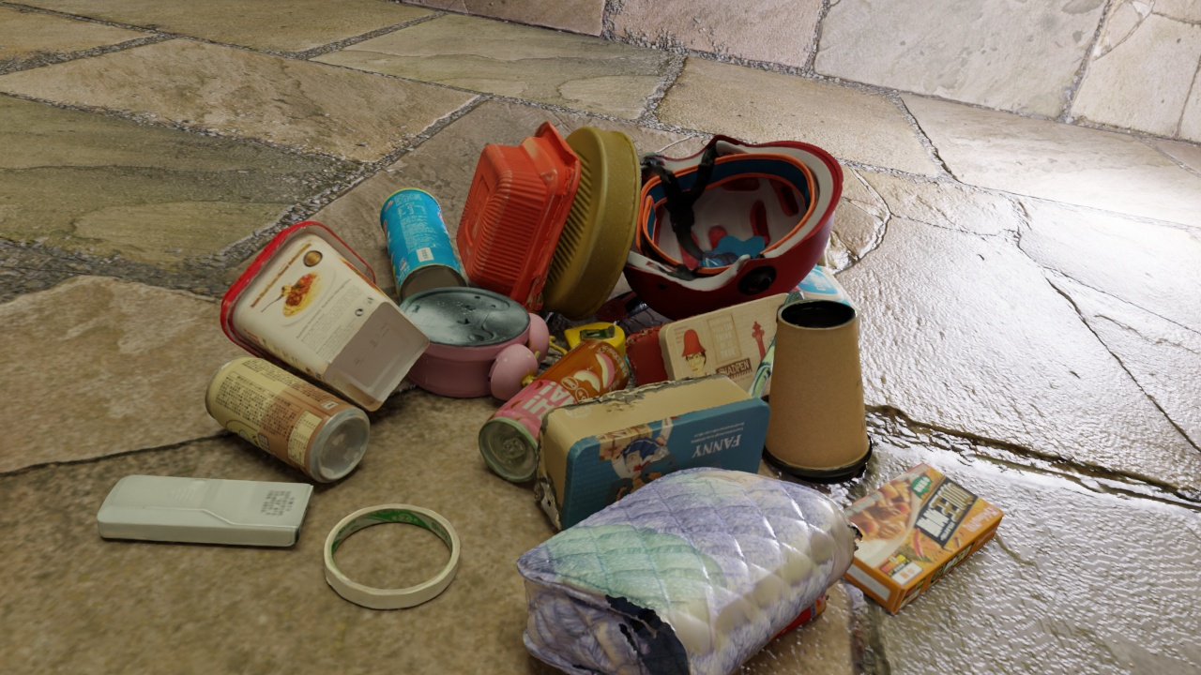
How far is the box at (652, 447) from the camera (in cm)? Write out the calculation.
Edges: (537, 475), (768, 407)
Physical size across the line of sight ~ 17.8 cm
Apparent size = sqrt((768 - 537)**2 + (475 - 407)**2) = 241 px
Focal length ~ 860 px
Distance from the camera = focal length * physical size / apparent size = 860 * 17.8 / 241 = 63.5 cm
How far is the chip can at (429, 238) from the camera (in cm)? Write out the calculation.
Edges: (407, 188), (431, 289)
Physical size across the line of sight ~ 11.0 cm
Apparent size = sqrt((431 - 407)**2 + (289 - 188)**2) = 104 px
Distance from the camera = focal length * physical size / apparent size = 860 * 11.0 / 104 = 91.0 cm
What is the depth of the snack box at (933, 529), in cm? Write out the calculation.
Edges: (848, 581), (965, 488)
Physical size across the line of sight ~ 11.2 cm
Apparent size = sqrt((965 - 848)**2 + (581 - 488)**2) = 149 px
Distance from the camera = focal length * physical size / apparent size = 860 * 11.2 / 149 = 64.6 cm
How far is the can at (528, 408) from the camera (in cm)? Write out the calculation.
Edges: (622, 331), (487, 466)
Physical size across the line of sight ~ 15.3 cm
Apparent size = sqrt((622 - 487)**2 + (466 - 331)**2) = 191 px
Distance from the camera = focal length * physical size / apparent size = 860 * 15.3 / 191 = 68.9 cm
